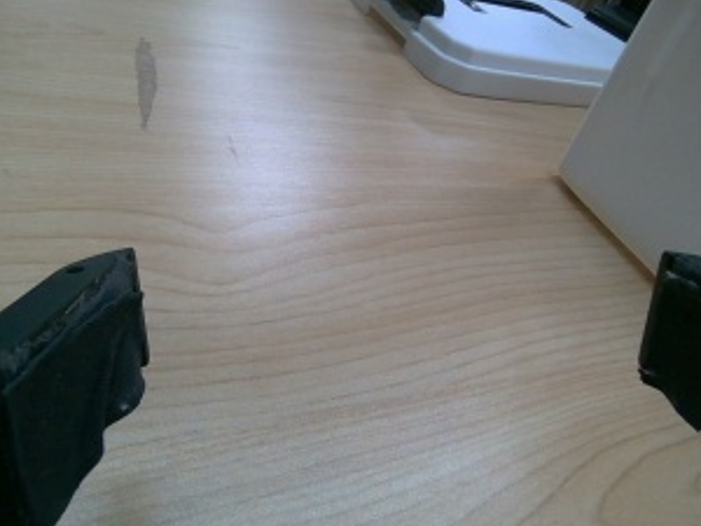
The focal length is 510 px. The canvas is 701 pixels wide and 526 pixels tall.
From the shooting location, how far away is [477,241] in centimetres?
21.6

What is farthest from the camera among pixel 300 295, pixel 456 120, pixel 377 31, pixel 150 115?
pixel 377 31

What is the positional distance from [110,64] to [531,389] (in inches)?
9.38

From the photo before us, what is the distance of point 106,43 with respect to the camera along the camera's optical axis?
0.261 m

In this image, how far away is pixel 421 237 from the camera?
0.679ft

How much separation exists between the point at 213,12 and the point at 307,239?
228mm

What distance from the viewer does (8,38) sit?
0.783 feet

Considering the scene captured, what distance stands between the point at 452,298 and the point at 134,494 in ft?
0.389

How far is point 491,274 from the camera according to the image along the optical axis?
0.201 m

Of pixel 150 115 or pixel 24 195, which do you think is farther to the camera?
pixel 150 115

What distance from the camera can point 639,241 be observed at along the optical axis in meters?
0.233

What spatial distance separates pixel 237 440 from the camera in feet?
0.405

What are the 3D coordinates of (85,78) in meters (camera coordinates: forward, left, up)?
(0.229, 0.122, 0.085)

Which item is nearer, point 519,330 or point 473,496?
point 473,496

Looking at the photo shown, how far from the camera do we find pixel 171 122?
22.1cm

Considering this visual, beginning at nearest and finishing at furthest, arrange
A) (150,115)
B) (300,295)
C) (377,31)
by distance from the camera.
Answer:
1. (300,295)
2. (150,115)
3. (377,31)

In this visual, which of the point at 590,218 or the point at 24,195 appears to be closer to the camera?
the point at 24,195

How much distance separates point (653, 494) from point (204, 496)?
0.123 meters

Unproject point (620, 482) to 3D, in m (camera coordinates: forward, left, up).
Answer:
(0.144, -0.076, -0.062)

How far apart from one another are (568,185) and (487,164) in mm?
45

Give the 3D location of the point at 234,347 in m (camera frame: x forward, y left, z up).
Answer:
(0.144, 0.033, -0.024)

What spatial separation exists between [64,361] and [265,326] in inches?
3.55

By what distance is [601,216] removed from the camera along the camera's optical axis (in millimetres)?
252
